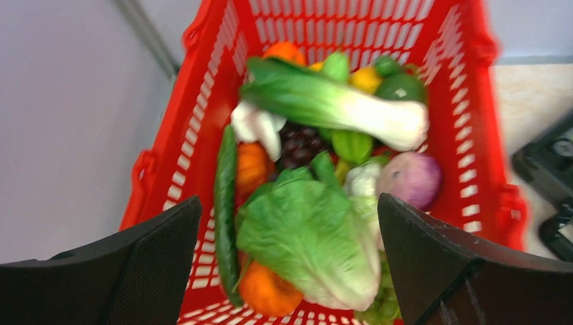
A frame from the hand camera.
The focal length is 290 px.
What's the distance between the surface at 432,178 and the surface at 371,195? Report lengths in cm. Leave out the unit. 7.3
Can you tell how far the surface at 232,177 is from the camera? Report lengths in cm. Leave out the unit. 37.4
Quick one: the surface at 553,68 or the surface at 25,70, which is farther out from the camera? surface at 553,68
